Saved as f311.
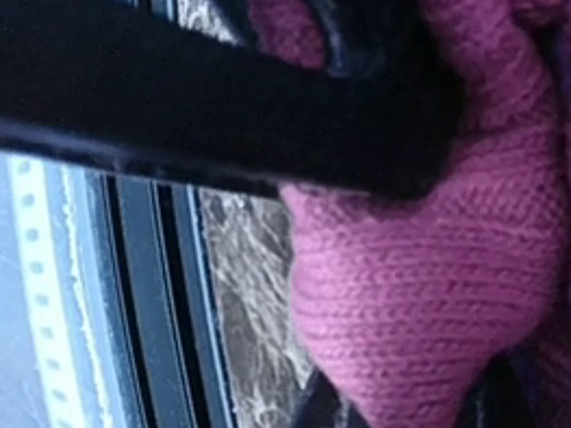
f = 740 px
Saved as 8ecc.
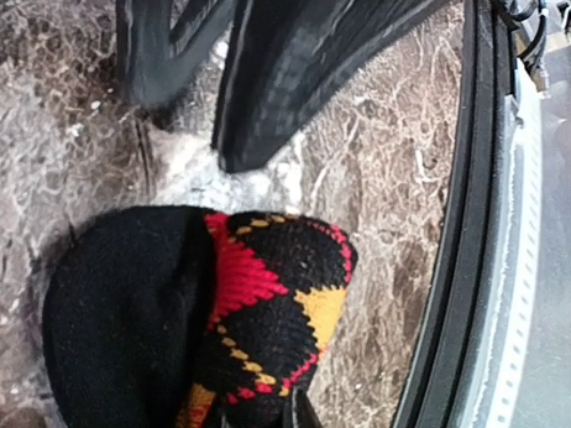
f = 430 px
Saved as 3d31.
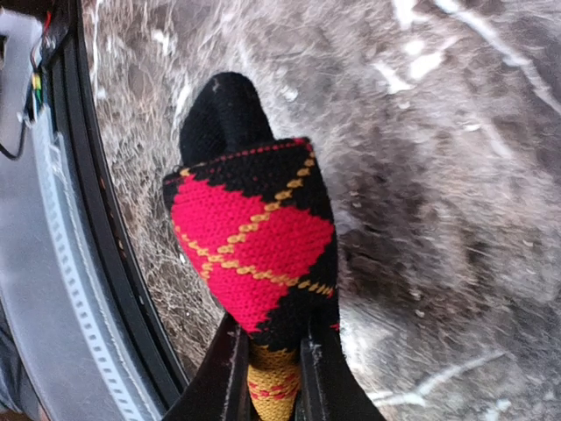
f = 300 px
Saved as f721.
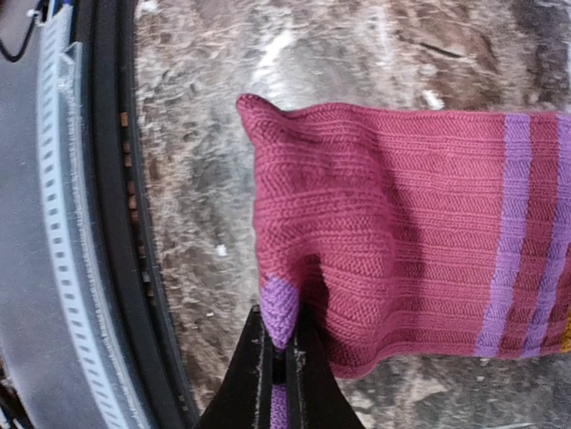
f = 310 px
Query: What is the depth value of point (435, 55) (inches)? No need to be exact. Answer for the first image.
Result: Approximately 3 inches.
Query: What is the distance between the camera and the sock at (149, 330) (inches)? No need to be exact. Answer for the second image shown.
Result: Depth: 4 inches.
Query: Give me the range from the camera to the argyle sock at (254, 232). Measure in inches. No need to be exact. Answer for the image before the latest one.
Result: Estimated at 2 inches.
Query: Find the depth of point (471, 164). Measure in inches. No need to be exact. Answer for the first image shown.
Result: 3 inches from the camera.
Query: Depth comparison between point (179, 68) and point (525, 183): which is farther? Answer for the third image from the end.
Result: Probably point (525, 183).
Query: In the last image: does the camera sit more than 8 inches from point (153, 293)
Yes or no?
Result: No.
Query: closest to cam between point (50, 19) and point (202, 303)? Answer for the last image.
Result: The nearer one is point (202, 303).
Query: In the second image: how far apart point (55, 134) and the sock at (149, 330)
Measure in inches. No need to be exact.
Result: Best guess: 2 inches.
